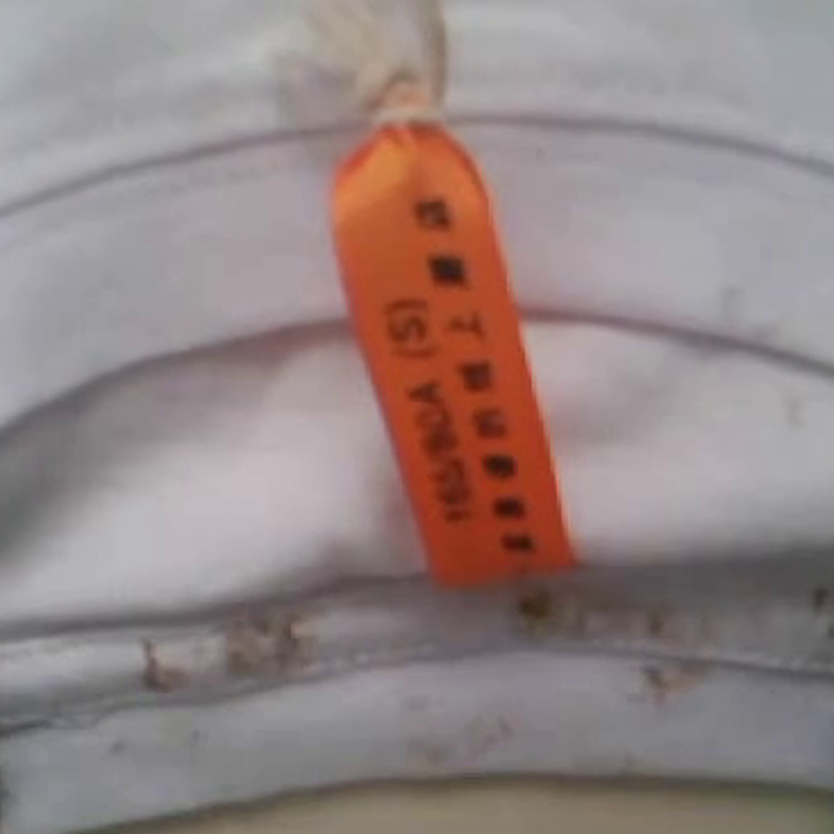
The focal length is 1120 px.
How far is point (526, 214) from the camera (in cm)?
11.1
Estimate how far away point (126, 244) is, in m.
0.110
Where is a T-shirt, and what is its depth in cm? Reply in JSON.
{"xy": [32, 423], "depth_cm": 11.5}
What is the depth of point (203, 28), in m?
0.106
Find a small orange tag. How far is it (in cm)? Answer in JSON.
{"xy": [437, 321], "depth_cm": 9.7}
